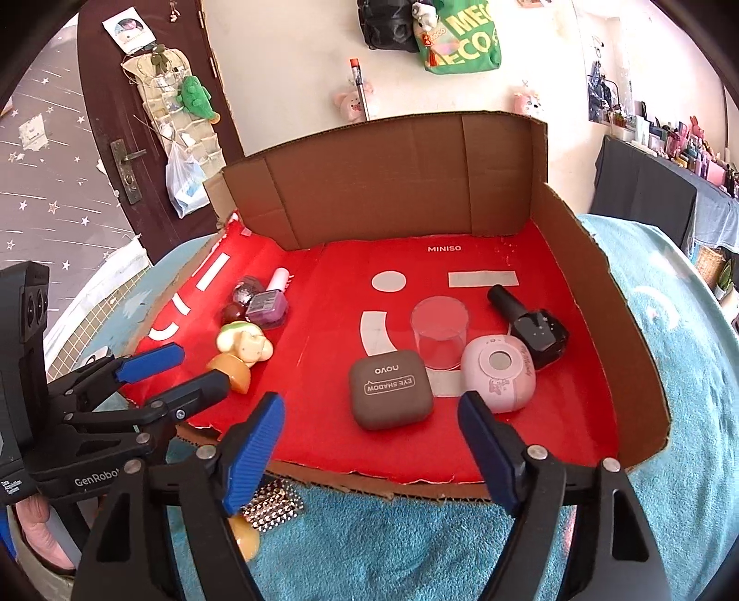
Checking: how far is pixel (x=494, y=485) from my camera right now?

That's 7.0 centimeters.

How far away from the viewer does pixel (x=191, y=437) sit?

It's 14.4 centimeters away.

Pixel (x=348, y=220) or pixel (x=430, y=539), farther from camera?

Probably pixel (x=348, y=220).

